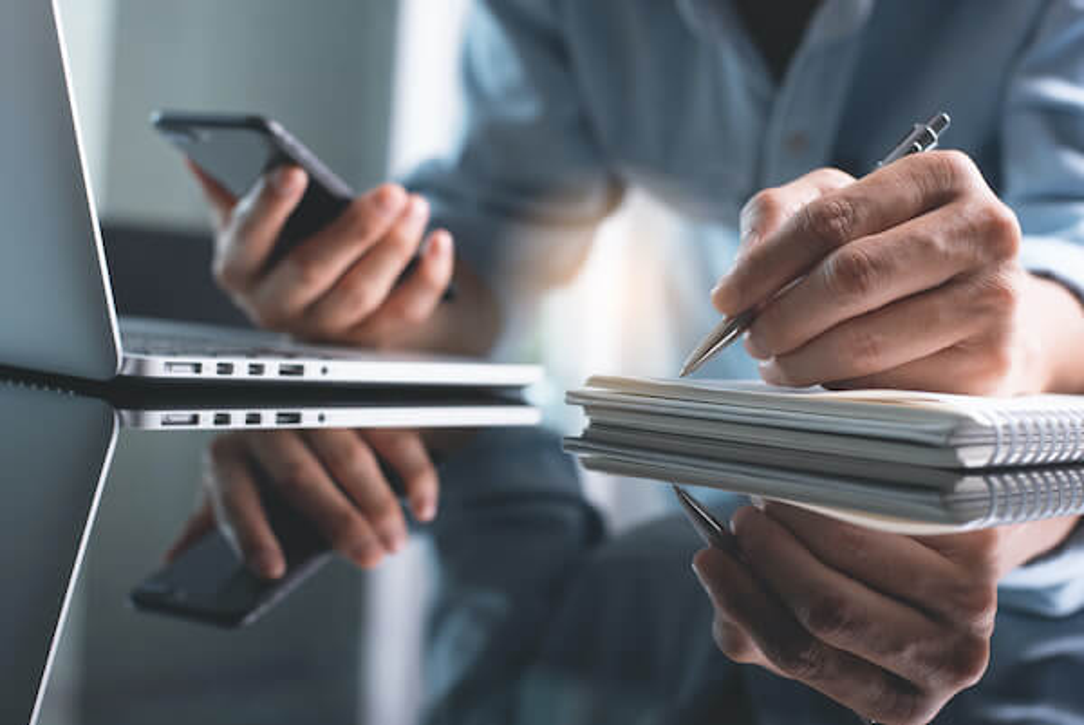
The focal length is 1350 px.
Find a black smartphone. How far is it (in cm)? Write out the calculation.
Pixel: (255, 158)
Opposite edges: (158, 111), (454, 291)
Apparent size = sqrt((454 - 158)^2 + (291 - 111)^2) = 346 px
Actual size ≈ 15.2 cm
Depth = focal length * actual size / apparent size = 1350 * 15.2 / 346 = 59.3 cm
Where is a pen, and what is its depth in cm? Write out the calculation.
Pixel: (745, 319)
Opposite edges: (683, 376), (947, 116)
Apparent size = sqrt((947 - 683)^2 + (376 - 116)^2) = 371 px
Actual size ≈ 11.6 cm
Depth = focal length * actual size / apparent size = 1350 * 11.6 / 371 = 42.2 cm
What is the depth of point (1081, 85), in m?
0.675
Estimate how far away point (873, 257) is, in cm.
39.8
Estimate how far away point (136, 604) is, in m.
0.324
